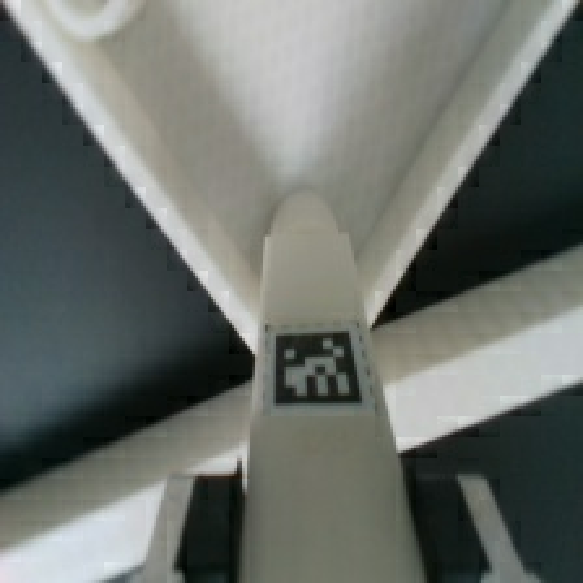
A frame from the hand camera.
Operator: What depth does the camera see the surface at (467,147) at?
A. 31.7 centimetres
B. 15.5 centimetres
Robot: B
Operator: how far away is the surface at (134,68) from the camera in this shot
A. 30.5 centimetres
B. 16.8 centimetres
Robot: B
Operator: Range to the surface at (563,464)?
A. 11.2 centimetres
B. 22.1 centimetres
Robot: B
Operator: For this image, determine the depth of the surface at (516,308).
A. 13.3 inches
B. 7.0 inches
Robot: B
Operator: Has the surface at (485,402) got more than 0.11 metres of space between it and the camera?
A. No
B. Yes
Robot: B
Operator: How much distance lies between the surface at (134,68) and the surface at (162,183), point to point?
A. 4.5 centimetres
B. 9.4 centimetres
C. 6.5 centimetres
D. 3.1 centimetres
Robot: D
